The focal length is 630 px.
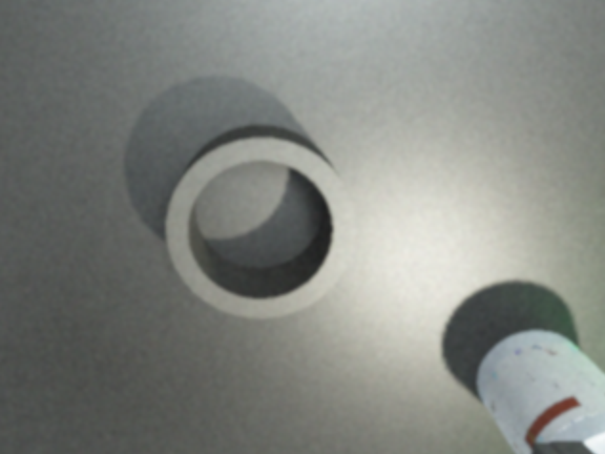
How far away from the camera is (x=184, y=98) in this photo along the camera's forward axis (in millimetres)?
349

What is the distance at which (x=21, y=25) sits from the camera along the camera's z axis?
12.96 inches

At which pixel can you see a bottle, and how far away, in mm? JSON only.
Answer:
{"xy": [592, 411], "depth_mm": 329}

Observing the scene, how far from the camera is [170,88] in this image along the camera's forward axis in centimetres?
34.6

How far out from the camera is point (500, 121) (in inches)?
14.51

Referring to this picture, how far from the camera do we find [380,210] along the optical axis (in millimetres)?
378

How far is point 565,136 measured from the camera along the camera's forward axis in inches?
14.73

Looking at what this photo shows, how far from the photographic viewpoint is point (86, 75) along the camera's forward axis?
0.340 metres
